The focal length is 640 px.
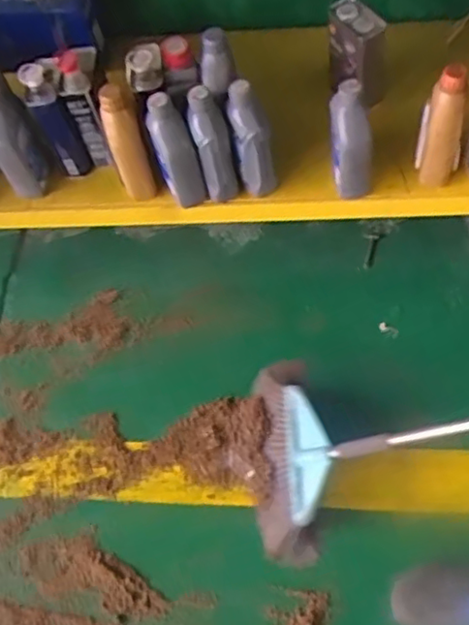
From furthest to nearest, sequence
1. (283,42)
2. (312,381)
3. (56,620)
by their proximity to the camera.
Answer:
(283,42)
(312,381)
(56,620)

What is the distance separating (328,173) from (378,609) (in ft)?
2.684

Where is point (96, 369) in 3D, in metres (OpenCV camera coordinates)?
(-0.296, 0.125, 1.382)

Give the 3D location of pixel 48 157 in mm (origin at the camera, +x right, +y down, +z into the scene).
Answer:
(-364, -303, 1308)

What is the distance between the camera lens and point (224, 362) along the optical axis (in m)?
1.370

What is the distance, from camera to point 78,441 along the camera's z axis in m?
1.298

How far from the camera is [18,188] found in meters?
1.294

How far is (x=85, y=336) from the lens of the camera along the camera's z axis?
1439mm

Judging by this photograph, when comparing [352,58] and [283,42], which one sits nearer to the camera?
[352,58]

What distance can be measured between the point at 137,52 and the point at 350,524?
0.921 meters

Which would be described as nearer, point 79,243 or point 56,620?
point 56,620

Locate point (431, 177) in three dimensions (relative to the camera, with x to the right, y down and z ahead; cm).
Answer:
(36.9, -25.0, 119.4)

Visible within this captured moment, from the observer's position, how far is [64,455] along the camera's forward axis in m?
1.287

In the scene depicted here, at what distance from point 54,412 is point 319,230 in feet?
2.331

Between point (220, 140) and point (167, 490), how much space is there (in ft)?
2.174

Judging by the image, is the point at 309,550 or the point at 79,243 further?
the point at 79,243

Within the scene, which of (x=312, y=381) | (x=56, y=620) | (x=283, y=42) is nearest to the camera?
(x=56, y=620)

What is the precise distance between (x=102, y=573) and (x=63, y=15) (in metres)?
1.167

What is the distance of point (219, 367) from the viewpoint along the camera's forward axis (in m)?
1.370

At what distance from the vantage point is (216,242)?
1.505 meters

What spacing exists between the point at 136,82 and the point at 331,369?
652 mm

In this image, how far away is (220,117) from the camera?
44.32 inches

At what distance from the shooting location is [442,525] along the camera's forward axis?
1141 mm
